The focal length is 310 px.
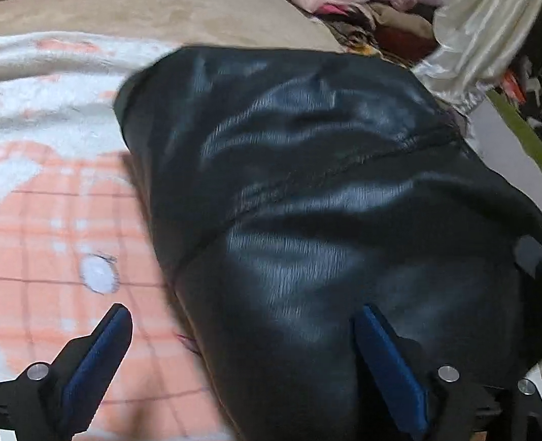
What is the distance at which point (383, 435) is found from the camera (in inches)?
3.36

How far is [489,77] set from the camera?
1310 millimetres

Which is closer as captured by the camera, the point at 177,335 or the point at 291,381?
the point at 291,381

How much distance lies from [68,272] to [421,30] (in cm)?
187.7

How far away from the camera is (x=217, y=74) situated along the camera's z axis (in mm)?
169

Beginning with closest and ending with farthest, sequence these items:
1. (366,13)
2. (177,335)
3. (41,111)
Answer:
(177,335) → (41,111) → (366,13)

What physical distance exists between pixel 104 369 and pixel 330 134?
0.139 meters

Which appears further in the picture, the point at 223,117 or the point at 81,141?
the point at 81,141

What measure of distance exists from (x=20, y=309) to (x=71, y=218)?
82mm

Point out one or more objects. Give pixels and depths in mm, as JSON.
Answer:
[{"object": "tan bedcover", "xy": [141, 13], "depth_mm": 532}, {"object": "black leather garment", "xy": [324, 209], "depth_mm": 131}]

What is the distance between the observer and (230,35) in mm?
596

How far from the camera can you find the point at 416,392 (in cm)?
6.5

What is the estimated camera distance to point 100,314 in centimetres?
17.2

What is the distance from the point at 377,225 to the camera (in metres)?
0.131

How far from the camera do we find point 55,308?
15.8 centimetres

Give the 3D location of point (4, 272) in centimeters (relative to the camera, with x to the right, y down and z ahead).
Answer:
(-17.8, 3.5, 15.1)

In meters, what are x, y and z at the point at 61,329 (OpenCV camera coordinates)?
(-0.127, 0.067, 0.152)

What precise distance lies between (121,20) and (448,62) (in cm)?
164.3
